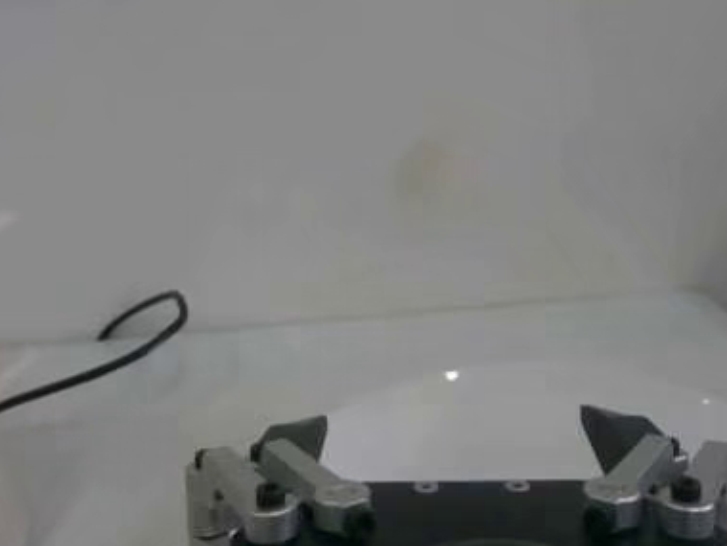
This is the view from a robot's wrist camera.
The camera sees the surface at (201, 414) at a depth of 19.1in.
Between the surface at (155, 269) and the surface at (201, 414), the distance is 7.3in.
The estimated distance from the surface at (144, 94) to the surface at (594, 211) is 16.7in.
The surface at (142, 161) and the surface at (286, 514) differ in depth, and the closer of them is the surface at (286, 514).
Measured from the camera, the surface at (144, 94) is 22.3in away.
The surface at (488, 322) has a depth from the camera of 23.1in.
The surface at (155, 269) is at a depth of 24.2in.
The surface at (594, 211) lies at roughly 23.3in from the camera.
